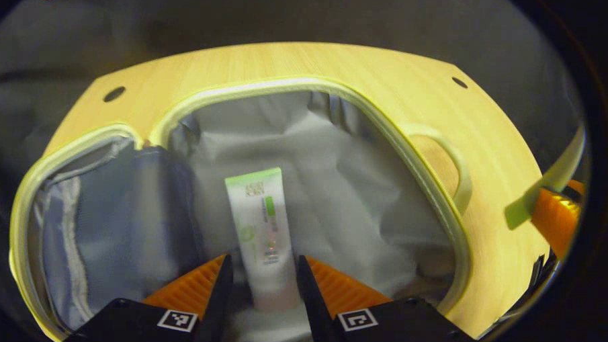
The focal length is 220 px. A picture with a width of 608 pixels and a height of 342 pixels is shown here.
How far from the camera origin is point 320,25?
0.388 meters

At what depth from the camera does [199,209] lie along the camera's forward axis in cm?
19.1

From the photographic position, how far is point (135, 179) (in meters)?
0.141

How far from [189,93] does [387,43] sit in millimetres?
511

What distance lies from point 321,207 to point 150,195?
16.0 centimetres

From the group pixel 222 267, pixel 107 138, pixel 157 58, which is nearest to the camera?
pixel 222 267

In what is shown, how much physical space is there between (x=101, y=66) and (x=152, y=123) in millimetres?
376

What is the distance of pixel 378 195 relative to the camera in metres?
0.215

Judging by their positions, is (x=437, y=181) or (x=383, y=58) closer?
(x=437, y=181)

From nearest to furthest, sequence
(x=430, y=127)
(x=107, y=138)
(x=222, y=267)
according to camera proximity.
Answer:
(x=222, y=267), (x=107, y=138), (x=430, y=127)

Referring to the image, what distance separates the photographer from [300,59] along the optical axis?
1.356 ft

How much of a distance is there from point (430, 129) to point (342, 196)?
0.736ft

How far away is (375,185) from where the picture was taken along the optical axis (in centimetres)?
22.0

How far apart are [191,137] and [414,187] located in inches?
9.61

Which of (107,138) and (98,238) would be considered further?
(107,138)

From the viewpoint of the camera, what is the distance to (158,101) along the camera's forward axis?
0.297 meters

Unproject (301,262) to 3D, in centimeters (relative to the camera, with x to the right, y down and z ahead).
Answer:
(0.1, 7.2, 13.7)

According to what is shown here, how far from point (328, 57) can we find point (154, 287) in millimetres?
524

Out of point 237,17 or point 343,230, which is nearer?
point 343,230

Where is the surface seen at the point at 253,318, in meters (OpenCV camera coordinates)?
(-0.033, 0.137, 0.133)

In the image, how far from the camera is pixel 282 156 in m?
0.246

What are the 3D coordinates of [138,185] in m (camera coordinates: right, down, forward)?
(-0.134, 0.015, 0.138)

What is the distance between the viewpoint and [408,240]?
0.612ft
